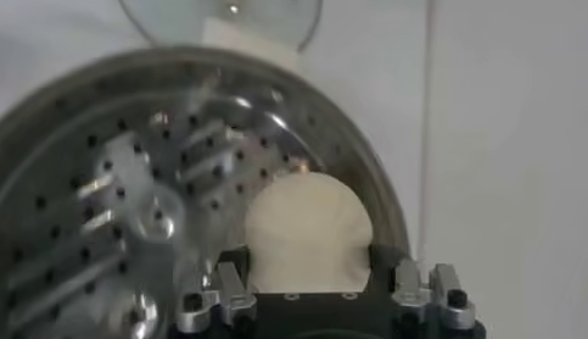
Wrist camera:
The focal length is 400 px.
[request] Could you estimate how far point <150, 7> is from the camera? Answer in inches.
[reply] 19.0 inches.
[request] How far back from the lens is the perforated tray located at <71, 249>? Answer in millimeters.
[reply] 282 millimeters.
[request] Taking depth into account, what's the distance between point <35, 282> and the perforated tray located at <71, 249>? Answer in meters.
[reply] 0.029 meters.
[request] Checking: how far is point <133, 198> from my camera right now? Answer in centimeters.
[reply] 30.2 centimeters.
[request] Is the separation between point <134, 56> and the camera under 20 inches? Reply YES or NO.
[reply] YES.
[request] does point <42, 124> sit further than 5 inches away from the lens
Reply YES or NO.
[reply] YES.
